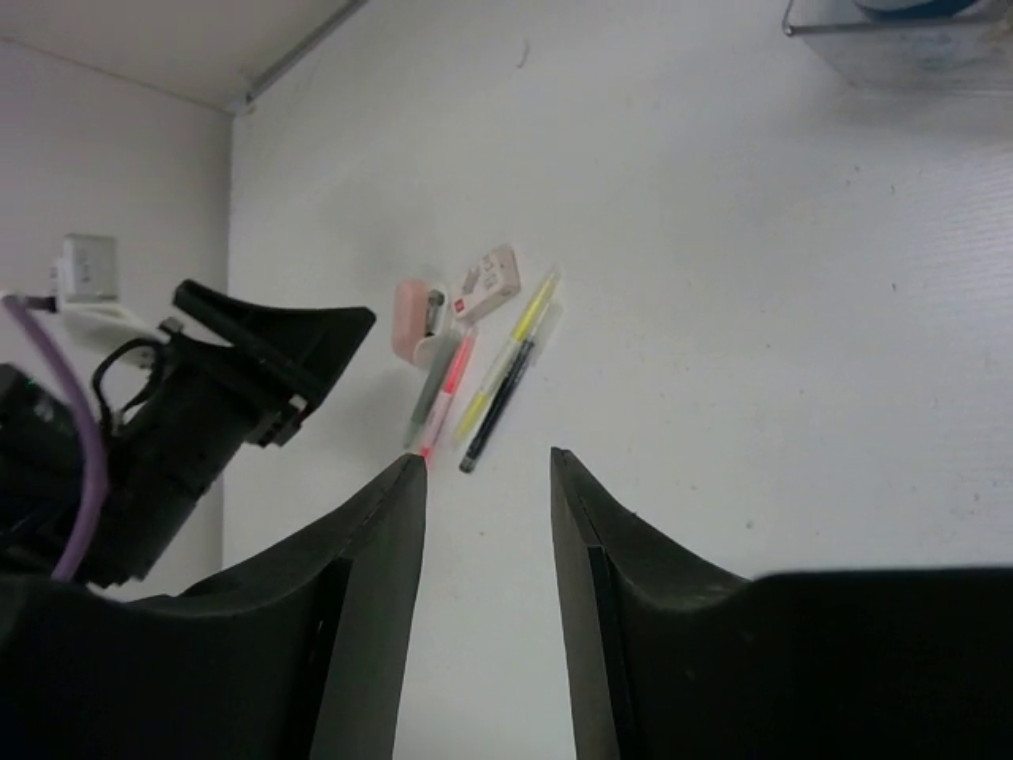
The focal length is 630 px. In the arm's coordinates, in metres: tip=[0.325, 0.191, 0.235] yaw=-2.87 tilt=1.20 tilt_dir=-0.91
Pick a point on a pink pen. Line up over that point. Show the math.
Pink pen: at (437, 415)
Where the gripper would land: (810, 472)
Offset right in the picture ≈ -0.267 m
Offset up in the picture ≈ 0.051 m
Picture right, in the arm's axes = (cos(yaw), sin(yaw)) = (cos(-2.87), sin(-2.87)) = (-0.963, -0.268)
Picture up, in the arm's axes = (-sin(yaw), cos(yaw)) = (0.268, -0.963)
Move = offset right * picture right + offset up * picture up = -0.267 * (-0.963, -0.268) + 0.051 * (0.268, -0.963) = (0.271, 0.022) m
Goal = tip + move = (0.325, 0.191) + (0.271, 0.022) = (0.596, 0.213) m
Distance to move = sqrt(0.271^2 + 0.022^2) = 0.272 m
Lined up already (within 0.02 m)? 0.272 >= 0.02, so no
